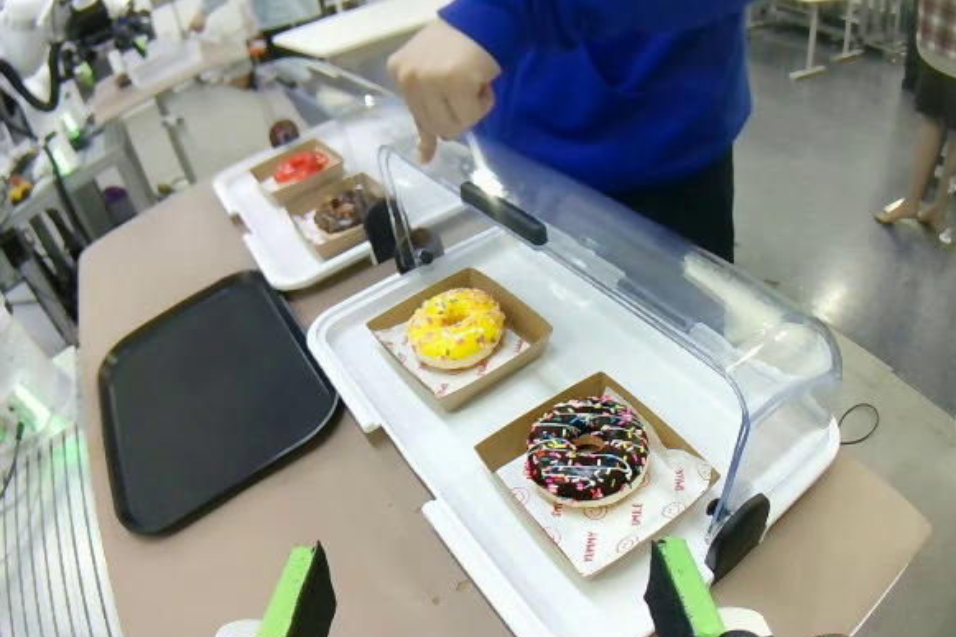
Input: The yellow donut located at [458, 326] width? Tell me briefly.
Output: 9cm, roughly.
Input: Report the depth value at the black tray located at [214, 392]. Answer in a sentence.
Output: The depth is 58cm.
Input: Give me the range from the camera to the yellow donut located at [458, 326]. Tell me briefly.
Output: 55cm or so.
